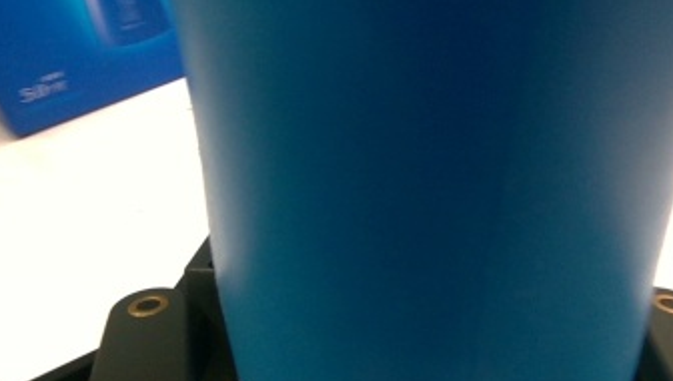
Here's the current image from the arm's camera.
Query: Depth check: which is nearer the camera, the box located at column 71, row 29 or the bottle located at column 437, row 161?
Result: the bottle
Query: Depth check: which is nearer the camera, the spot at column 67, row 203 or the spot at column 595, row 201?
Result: the spot at column 595, row 201
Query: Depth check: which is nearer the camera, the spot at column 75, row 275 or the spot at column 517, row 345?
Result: the spot at column 517, row 345
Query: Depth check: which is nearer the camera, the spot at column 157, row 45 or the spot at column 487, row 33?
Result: the spot at column 487, row 33
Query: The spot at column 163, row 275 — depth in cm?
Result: approximately 21.3cm
